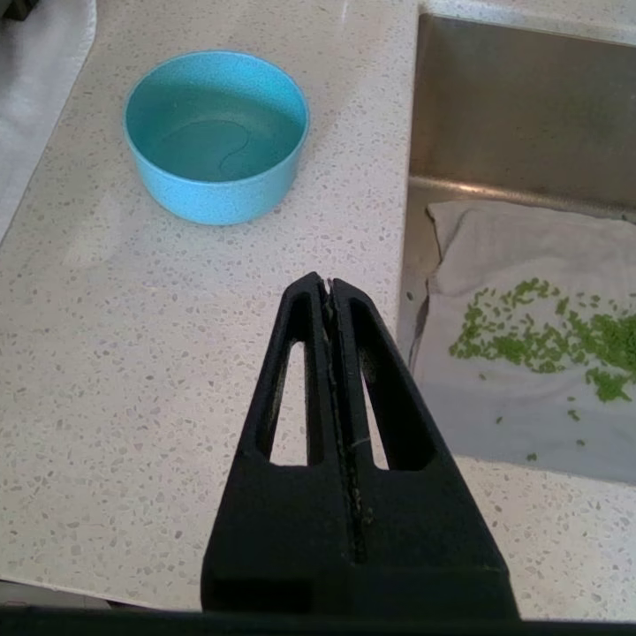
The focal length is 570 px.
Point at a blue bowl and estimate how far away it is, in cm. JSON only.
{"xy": [217, 113], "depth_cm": 39.6}
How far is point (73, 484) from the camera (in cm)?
29.9
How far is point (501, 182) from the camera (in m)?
0.659
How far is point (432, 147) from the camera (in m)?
0.635
